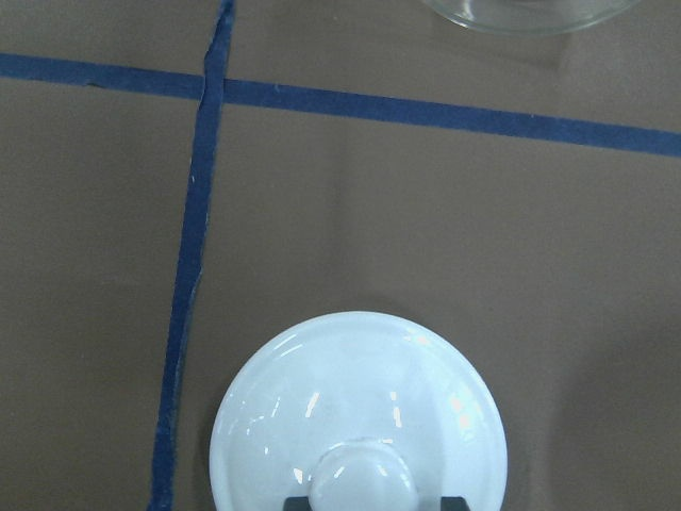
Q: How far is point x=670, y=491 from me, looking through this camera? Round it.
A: ~19 cm.
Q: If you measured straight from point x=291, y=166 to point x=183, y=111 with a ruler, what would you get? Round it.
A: ~5 cm.
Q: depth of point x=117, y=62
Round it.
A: ~19 cm.
